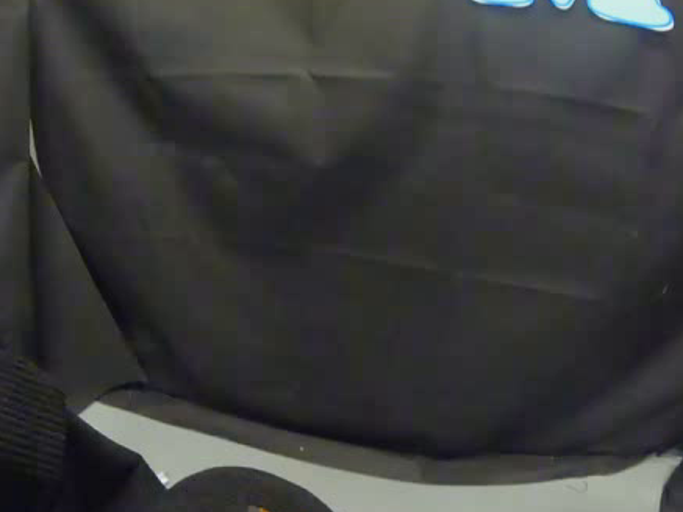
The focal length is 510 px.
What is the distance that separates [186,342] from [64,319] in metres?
0.29

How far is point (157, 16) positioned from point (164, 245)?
489 mm

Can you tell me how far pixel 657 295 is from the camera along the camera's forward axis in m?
0.72

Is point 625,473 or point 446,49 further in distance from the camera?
point 625,473

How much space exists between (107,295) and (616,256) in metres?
0.97

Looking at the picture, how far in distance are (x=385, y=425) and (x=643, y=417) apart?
567 millimetres

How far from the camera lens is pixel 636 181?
2.159 ft

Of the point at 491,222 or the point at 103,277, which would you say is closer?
the point at 491,222

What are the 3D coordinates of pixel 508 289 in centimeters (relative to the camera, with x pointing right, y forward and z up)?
(27.2, 77.4, -5.5)

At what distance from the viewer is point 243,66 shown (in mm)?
751

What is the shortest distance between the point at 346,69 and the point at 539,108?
0.973 feet

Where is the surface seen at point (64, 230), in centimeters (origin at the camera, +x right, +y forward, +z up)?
(-55.6, 90.3, 7.1)

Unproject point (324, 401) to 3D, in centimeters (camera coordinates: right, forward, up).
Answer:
(-2.7, 94.5, -32.5)

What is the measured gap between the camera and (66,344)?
975mm

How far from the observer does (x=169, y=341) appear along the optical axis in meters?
0.97

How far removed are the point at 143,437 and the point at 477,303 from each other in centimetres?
75.2

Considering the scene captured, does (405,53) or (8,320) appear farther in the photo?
(8,320)

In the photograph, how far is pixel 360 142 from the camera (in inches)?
29.63

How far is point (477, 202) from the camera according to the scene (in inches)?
29.11

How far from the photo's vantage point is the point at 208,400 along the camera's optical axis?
3.334ft

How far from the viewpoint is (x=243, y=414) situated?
100.9cm
